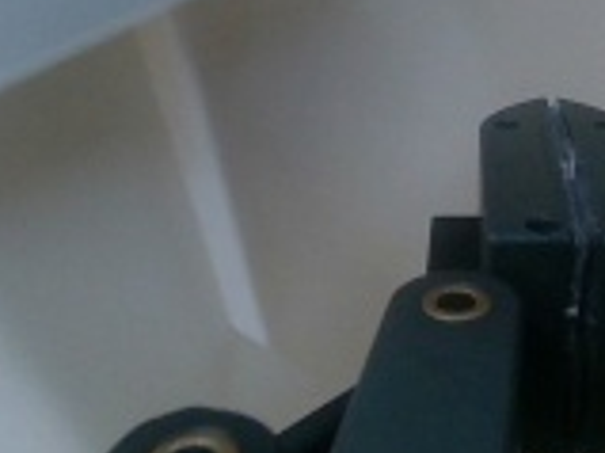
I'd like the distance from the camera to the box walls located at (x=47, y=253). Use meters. 0.079
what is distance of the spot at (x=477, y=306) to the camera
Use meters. 0.072
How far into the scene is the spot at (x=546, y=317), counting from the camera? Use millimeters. 77
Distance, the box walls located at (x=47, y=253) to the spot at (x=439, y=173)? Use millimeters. 46
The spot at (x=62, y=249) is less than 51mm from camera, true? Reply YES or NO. NO
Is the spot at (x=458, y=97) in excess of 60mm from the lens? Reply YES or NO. YES
